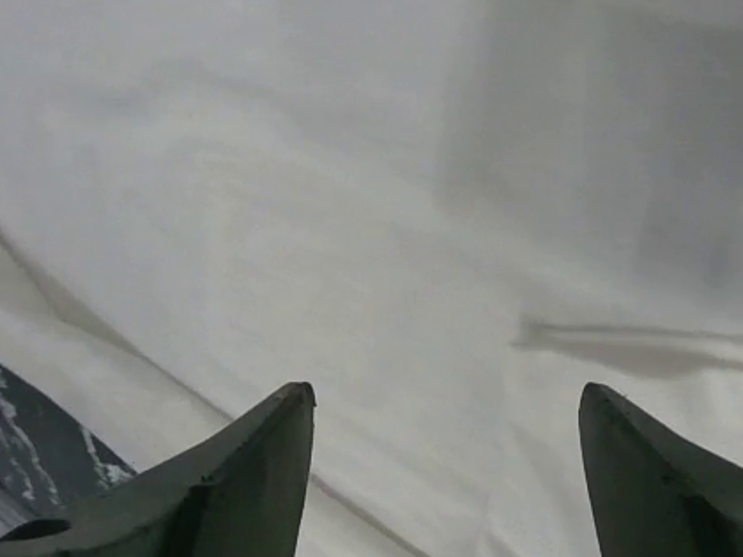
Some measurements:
Determine the left-right offset of the white fabric at (314,128) from the fingertips. In cm, please. -> left by 4.0 centimeters
Along the gripper's pointing direction, would the white fabric at (314,128) lie beyond a 5 centimeters advance? -> yes
